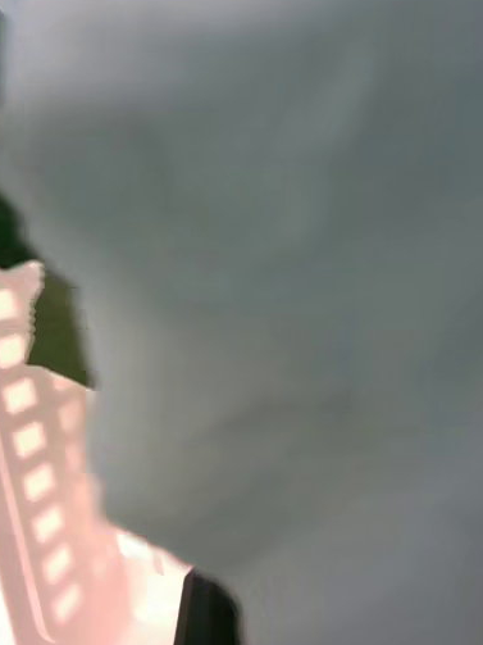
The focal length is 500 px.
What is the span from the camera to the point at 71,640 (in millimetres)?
287

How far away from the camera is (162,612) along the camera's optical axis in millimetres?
345

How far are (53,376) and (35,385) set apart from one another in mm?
16

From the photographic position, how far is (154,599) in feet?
1.133

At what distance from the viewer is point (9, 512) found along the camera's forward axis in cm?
25.6

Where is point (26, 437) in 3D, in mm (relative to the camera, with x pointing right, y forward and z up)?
(-118, 274, -63)

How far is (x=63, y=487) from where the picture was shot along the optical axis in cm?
29.8

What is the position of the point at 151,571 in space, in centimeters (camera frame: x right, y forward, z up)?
(-6.2, 34.3, -17.2)

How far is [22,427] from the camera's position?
0.272 metres

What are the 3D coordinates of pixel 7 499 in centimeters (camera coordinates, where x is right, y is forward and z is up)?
(-12.0, 25.5, -9.1)

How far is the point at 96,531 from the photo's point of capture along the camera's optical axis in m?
0.324

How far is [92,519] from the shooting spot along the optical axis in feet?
1.055

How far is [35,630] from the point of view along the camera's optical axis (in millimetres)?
262
